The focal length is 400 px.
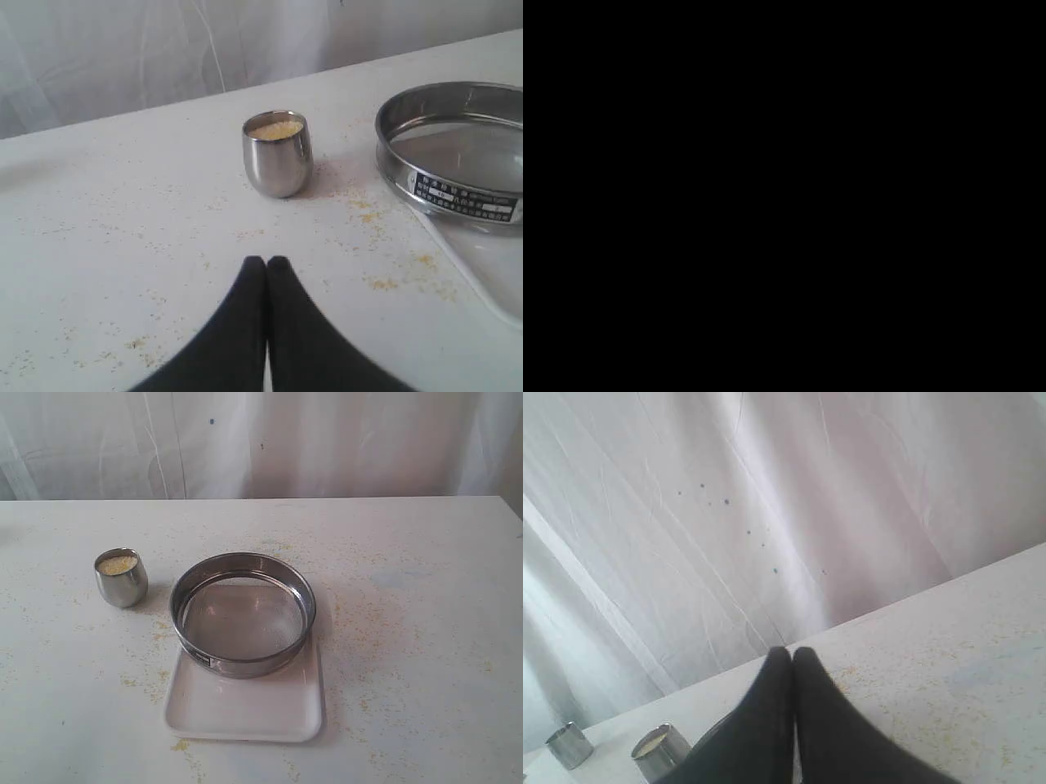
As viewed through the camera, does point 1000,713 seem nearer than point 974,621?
Yes

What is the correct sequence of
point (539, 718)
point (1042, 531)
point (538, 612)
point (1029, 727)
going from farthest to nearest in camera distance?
point (539, 718) → point (538, 612) → point (1042, 531) → point (1029, 727)

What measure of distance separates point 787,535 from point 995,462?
0.39m

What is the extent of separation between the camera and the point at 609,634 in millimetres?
1026

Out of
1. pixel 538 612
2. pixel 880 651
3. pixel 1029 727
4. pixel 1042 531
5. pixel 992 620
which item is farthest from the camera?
pixel 538 612

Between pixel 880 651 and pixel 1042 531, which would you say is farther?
pixel 1042 531

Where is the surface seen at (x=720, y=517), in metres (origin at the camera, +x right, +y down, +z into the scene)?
(-0.133, -0.113, 0.846)

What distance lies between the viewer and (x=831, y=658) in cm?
68.5

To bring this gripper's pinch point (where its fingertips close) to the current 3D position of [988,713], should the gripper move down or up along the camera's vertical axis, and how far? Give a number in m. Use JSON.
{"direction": "down", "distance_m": 0.107}

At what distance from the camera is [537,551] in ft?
3.21

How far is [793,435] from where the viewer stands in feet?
2.47

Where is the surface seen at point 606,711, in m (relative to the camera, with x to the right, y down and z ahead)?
(-0.493, 0.392, 1.132)

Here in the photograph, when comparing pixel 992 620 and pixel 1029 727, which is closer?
pixel 1029 727

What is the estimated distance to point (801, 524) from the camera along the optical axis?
2.649ft

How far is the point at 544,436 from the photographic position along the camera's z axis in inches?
34.37

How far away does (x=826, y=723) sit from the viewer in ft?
0.25

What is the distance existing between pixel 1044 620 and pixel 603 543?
862 mm

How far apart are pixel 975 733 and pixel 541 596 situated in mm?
1022

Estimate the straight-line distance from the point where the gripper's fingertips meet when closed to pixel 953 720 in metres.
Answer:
0.36

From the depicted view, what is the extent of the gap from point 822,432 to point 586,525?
57.1cm

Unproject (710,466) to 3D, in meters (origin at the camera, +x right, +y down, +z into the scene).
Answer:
(-0.146, -0.211, 0.813)

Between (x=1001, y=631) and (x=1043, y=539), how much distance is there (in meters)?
0.30

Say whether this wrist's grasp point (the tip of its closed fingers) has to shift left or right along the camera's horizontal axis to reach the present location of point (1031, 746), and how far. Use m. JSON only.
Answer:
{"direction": "right", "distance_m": 0.208}

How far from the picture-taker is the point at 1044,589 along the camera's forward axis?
1.760ft

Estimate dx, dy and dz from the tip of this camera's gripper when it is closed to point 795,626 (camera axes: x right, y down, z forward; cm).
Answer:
(2.5, 9.0, 77.2)

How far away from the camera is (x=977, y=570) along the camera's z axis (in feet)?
2.27

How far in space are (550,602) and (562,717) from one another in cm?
38.6
